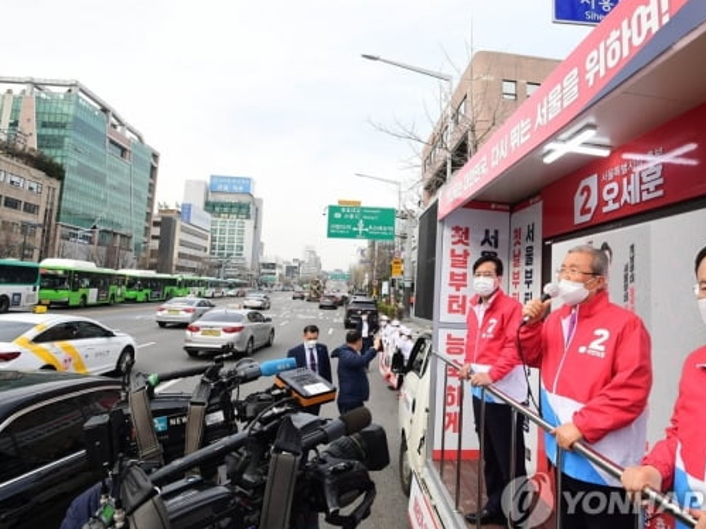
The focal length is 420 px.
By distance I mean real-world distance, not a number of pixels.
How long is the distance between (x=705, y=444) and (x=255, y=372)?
5.59ft

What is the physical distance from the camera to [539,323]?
7.16 ft

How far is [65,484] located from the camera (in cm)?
282

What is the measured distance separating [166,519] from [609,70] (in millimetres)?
2090

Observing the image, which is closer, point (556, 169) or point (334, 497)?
point (334, 497)

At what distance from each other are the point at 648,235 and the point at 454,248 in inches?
73.1

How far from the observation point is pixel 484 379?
2373 mm

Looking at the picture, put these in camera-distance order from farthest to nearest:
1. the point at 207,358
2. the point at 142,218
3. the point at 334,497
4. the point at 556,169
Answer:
the point at 142,218, the point at 207,358, the point at 556,169, the point at 334,497

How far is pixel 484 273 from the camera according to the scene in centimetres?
294

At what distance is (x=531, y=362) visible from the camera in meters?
2.32

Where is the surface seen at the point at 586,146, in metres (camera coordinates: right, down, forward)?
(1.66, -0.84, 2.86)

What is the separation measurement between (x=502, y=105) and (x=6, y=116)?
7640 centimetres

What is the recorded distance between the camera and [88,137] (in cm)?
6711

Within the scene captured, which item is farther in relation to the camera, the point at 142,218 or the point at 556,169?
the point at 142,218

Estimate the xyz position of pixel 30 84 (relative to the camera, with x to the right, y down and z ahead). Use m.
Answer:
(-49.80, -27.98, 69.00)

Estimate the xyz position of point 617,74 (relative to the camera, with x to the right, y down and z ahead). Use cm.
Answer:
(97, -70, 147)

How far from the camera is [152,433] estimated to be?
6.50 ft

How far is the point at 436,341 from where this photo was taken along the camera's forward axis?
4146 mm

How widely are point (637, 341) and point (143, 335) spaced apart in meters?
15.9

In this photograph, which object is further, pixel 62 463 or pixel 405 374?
pixel 405 374

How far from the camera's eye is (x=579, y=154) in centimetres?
309

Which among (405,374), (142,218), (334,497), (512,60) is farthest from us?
(142,218)

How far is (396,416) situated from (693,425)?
229 inches
